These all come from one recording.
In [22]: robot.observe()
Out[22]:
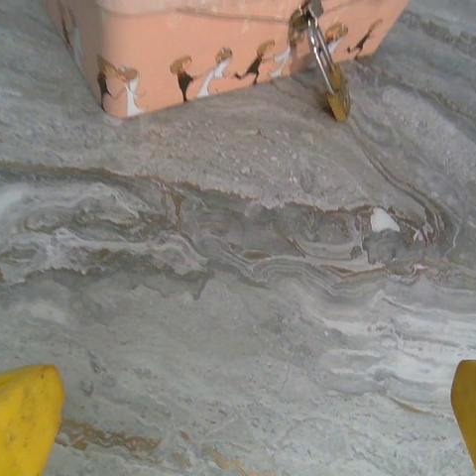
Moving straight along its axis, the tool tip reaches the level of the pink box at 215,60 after 0.179m.
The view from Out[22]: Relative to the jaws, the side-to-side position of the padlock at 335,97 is 0.054m right.
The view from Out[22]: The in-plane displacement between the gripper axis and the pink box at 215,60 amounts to 0.023m left and 0.068m up.
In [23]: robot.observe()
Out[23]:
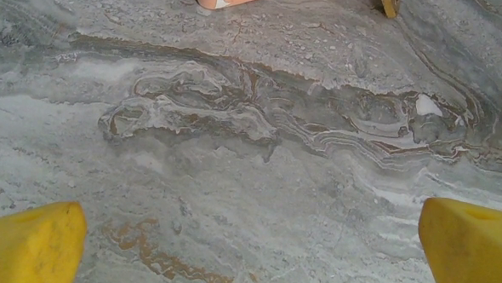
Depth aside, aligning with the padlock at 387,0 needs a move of 0.109m right and 0.024m up.
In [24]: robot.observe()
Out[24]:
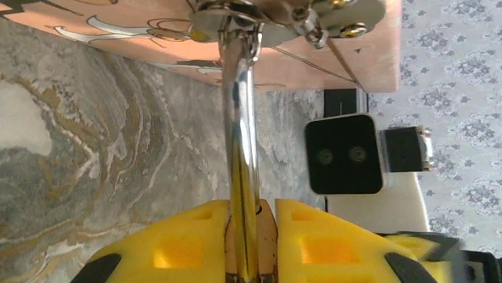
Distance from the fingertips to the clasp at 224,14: 0.058m.
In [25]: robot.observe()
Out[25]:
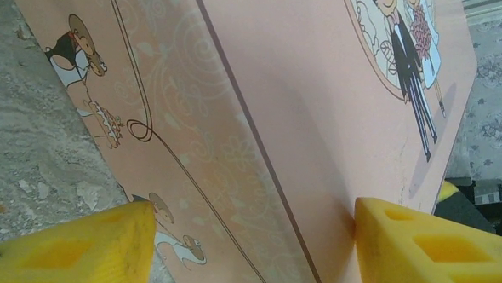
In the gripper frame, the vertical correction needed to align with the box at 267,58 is 0.046m up.
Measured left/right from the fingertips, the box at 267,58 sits 0.004m right.
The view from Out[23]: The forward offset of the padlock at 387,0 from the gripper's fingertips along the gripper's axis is 0.203m.
